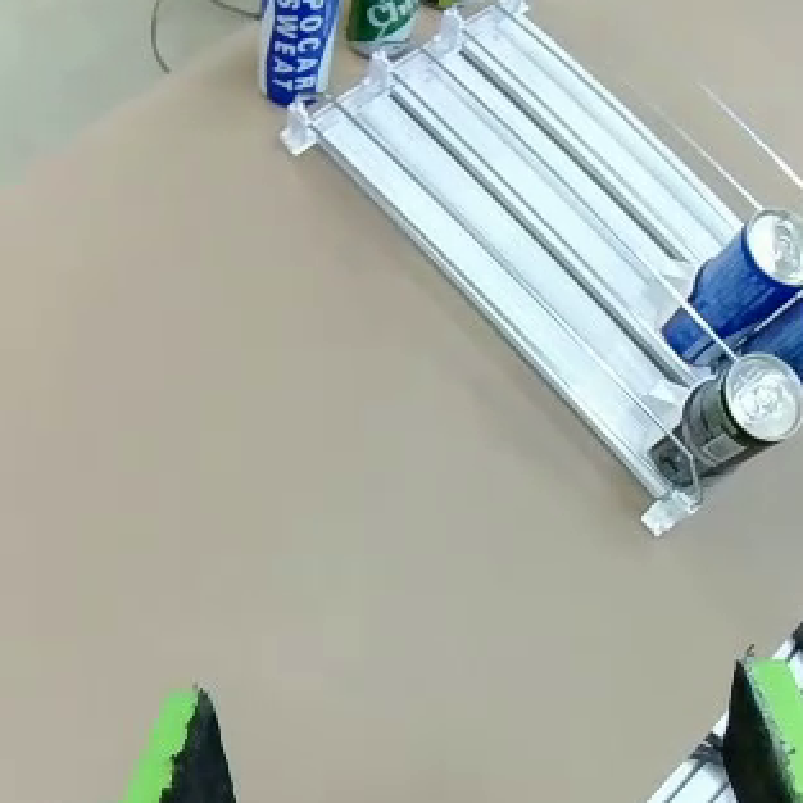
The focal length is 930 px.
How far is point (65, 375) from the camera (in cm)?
56.6
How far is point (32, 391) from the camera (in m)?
0.559
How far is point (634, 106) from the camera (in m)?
0.697
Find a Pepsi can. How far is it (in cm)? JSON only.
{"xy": [773, 257], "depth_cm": 50.5}
